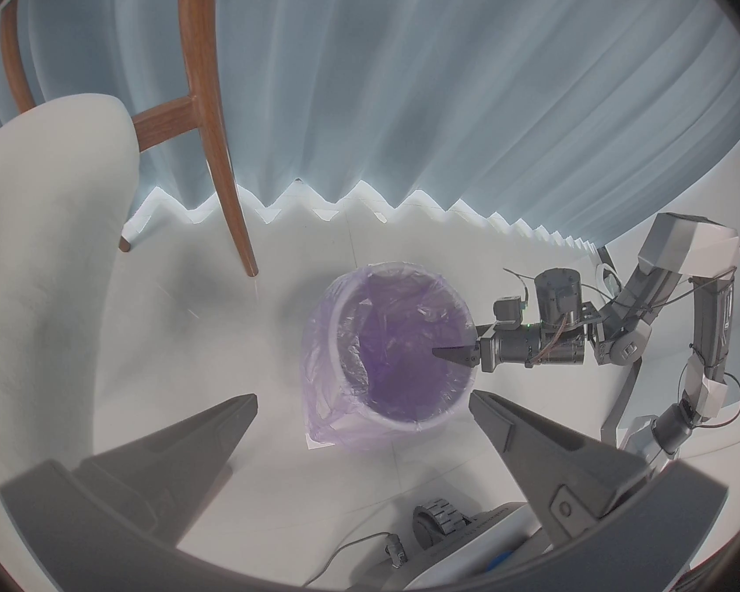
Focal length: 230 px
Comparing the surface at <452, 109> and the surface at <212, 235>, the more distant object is the surface at <212, 235>.
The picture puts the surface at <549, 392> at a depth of 27.1 inches.
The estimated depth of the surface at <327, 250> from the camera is 23.2 inches.
